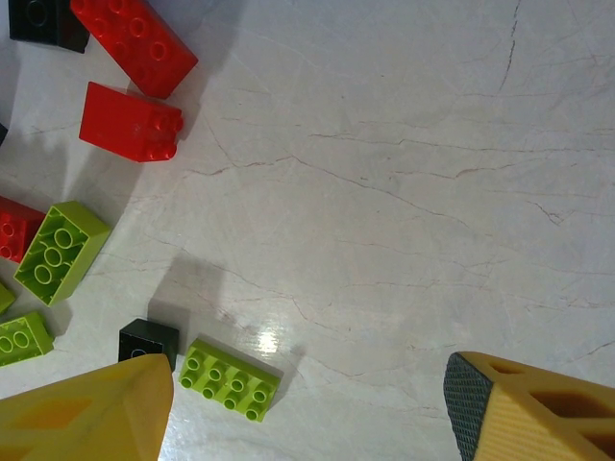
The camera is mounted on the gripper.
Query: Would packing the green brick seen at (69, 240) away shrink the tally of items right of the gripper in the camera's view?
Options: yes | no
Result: no
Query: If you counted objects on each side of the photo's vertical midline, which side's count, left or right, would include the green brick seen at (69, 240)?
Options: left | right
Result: left
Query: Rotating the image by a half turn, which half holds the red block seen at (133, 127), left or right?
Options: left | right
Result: right
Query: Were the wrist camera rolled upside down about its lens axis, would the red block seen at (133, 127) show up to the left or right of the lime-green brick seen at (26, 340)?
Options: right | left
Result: left
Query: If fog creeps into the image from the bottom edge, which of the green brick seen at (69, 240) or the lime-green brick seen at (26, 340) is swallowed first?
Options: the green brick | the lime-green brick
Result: the lime-green brick
